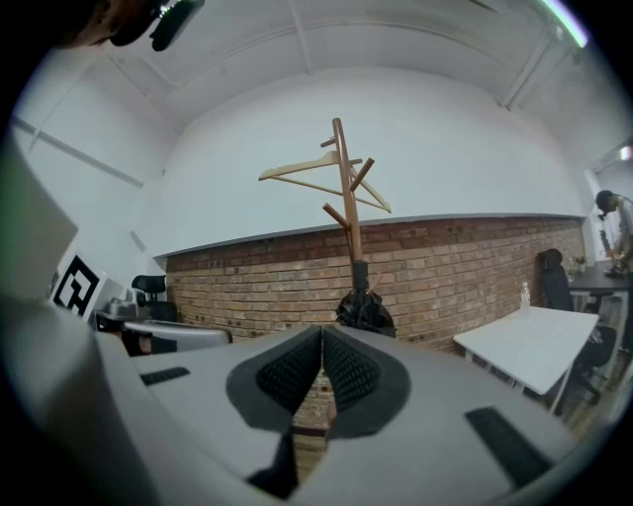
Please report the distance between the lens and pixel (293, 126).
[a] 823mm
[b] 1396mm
a
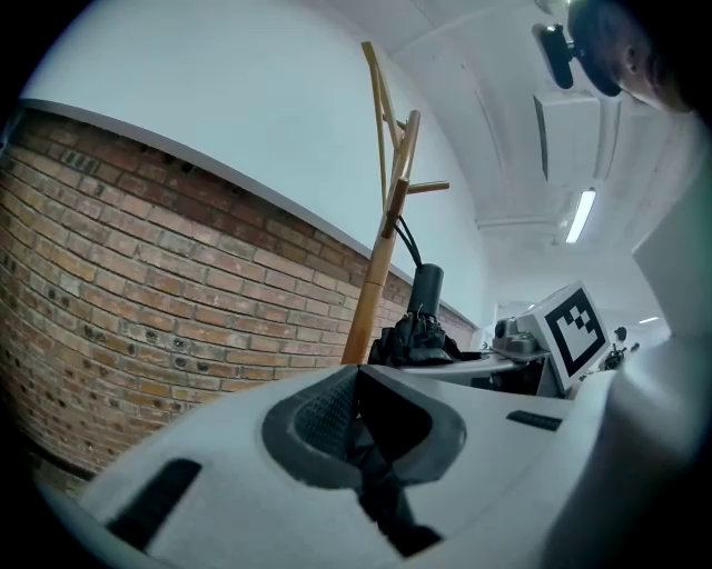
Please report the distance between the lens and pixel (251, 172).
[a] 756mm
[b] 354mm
b
